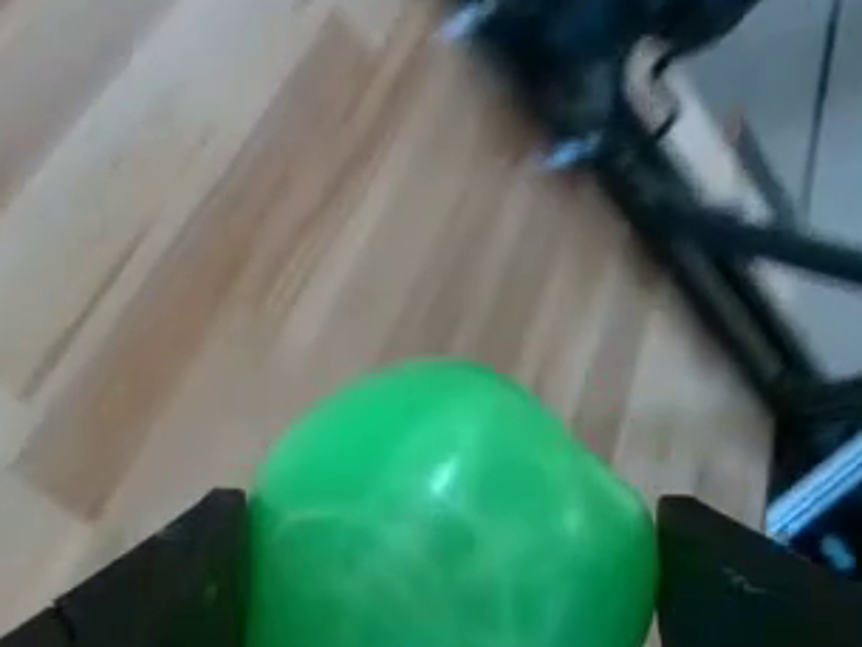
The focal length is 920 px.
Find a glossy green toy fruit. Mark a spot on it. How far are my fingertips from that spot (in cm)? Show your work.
Where the fingertips would meet: at (449, 552), depth ~ 11.0 cm
Glossy green toy fruit: at (456, 563), depth ~ 9.2 cm
Ahead = object depth - fingertip depth = 9.2 - 11.0 = -1.8 cm
Right of the fingertips ~ -0.1 cm
Down from the fingertips ~ -0.2 cm
Total distance = sqrt(ahead**2 + right**2 + down**2) = sqrt((-1.8)**2 + (-0.1)**2 + (-0.2)**2) = 1.8 cm
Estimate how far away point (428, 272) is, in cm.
47.8
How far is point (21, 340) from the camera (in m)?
0.32
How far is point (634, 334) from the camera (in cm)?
61.0
